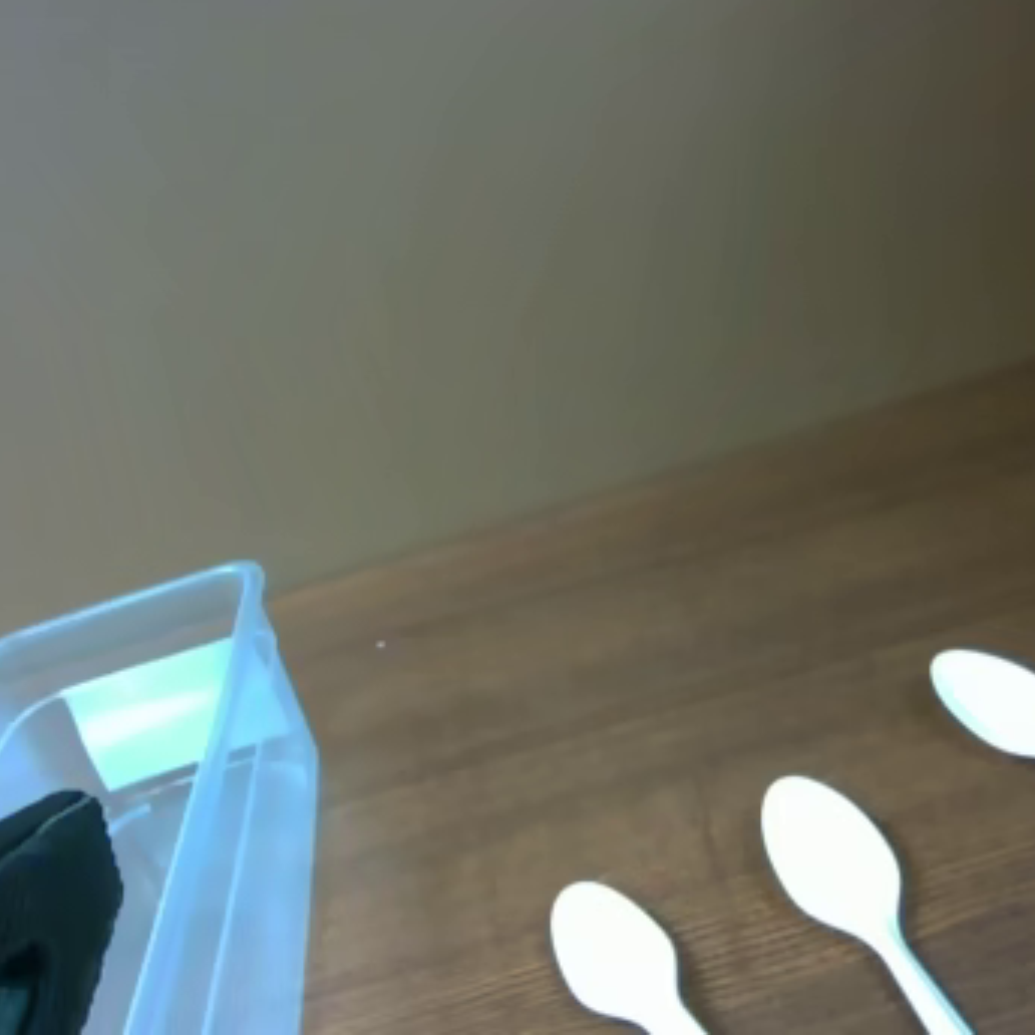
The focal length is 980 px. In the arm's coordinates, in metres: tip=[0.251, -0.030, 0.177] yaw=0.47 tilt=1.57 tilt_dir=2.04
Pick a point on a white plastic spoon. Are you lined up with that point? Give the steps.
White plastic spoon: at (615, 958)
Going straight down, the gripper lands: below the image
Gap right in the image: about -0.039 m
Gap up in the image: about 0.144 m
Image right, in the arm's axes = (cos(yaw), sin(yaw)) = (cos(0.47), sin(0.47)) = (0.892, 0.453)
Image up, in the arm's axes = (-sin(yaw), cos(yaw)) = (-0.453, 0.892)
Move = gap right * image right + gap up * image up = -0.039 * (0.892, 0.453) + 0.144 * (-0.453, 0.892) = (-0.100, 0.111) m
Target = tip + move = (0.251, -0.030) + (-0.100, 0.111) = (0.151, 0.081) m
Distance to move = sqrt((-0.100)^2 + 0.111^2) = 0.149 m
Lined up (within 0.02 m)? 0.149 >= 0.02, so no
